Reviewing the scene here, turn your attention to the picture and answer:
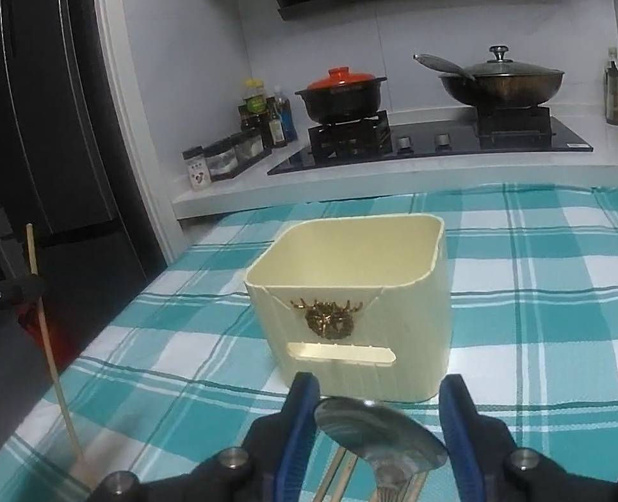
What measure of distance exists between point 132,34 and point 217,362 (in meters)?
0.846

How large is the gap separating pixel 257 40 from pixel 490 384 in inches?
53.66

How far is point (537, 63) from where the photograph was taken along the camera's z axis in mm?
977

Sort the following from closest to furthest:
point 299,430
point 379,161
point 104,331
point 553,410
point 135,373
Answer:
point 299,430
point 553,410
point 135,373
point 104,331
point 379,161

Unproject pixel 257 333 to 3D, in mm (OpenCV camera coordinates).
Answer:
(-64, 99, 474)

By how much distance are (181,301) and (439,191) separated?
50.8 cm

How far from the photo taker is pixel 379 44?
1.147 m

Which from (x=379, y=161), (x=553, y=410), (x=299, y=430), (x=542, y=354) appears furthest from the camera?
(x=379, y=161)

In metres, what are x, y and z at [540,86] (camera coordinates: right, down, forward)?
(0.505, -0.390, 0.724)

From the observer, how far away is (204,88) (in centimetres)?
110.1

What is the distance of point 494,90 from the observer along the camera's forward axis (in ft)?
2.476

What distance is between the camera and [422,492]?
23.7cm

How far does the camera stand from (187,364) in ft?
1.487

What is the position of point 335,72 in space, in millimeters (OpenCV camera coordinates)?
(57, -482, 983)

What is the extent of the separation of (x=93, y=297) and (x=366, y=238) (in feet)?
3.984

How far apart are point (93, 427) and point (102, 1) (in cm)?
89.4

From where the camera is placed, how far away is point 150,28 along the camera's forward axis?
34.19 inches

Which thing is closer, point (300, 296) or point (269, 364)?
point (300, 296)

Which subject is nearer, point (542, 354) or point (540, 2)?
point (542, 354)

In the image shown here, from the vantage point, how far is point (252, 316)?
1.677ft

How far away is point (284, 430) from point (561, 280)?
44.1 cm

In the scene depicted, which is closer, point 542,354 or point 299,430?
point 299,430

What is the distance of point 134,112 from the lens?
2.787 feet
